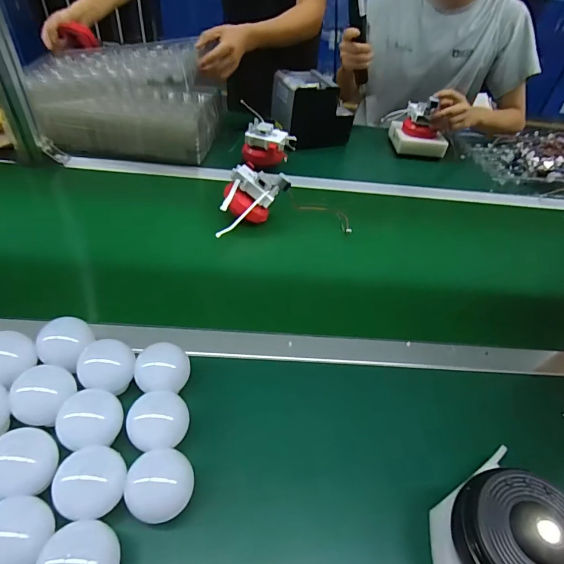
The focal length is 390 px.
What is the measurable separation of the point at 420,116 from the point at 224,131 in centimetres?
47.2

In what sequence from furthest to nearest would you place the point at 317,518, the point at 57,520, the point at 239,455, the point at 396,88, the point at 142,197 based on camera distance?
1. the point at 396,88
2. the point at 142,197
3. the point at 239,455
4. the point at 317,518
5. the point at 57,520

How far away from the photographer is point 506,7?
0.93m

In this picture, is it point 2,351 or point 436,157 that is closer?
point 2,351

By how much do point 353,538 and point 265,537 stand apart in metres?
0.09

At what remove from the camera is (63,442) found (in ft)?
1.22

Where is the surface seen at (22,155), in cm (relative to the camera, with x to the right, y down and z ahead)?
(-51.5, -25.2, 76.7)

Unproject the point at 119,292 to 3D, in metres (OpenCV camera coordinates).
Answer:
(-0.403, 0.026, 0.955)

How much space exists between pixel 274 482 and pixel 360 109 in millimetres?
1098

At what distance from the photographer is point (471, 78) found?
1.00 meters

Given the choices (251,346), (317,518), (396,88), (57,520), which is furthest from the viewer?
(396,88)

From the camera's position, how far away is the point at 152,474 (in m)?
0.35

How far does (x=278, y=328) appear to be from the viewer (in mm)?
1024

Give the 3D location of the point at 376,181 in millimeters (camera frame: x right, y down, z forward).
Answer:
(237, -253, 969)

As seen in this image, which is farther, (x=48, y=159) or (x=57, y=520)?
(x=48, y=159)

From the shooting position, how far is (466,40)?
0.96 meters

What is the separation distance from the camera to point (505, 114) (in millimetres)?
1002

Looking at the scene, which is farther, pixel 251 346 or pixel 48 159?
pixel 48 159

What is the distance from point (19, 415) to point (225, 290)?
634 mm

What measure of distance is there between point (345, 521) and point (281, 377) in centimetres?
18.2

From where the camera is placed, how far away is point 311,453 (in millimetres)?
460

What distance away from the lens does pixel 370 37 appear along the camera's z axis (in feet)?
3.49

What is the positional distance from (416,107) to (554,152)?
0.35m
